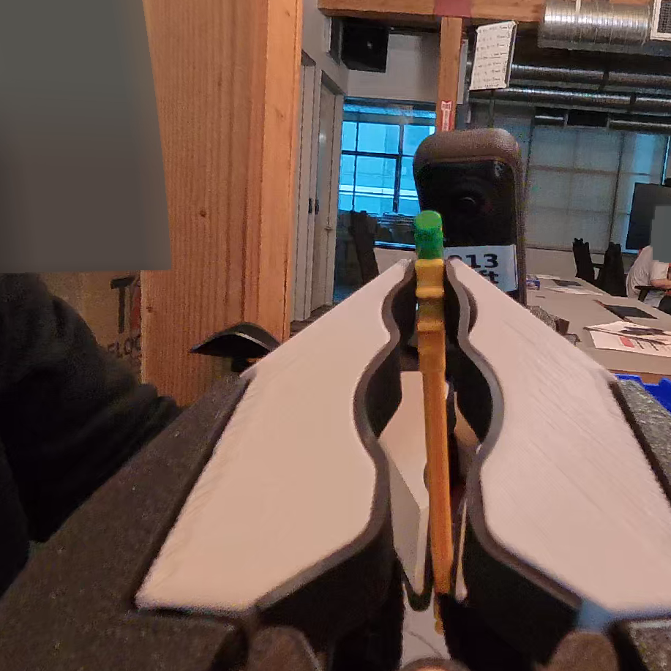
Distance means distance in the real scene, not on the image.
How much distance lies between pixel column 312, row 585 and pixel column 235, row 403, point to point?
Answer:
~3.4 centimeters
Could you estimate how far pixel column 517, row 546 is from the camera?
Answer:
Roughly 6.7 centimeters from the viewpoint.
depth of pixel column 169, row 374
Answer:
Pixel column 169, row 374 sits about 93.2 centimeters away.
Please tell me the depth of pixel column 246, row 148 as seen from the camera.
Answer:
Maybe 84.9 centimeters.
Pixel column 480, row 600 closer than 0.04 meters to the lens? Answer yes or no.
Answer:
no
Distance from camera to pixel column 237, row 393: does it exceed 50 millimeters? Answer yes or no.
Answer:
yes
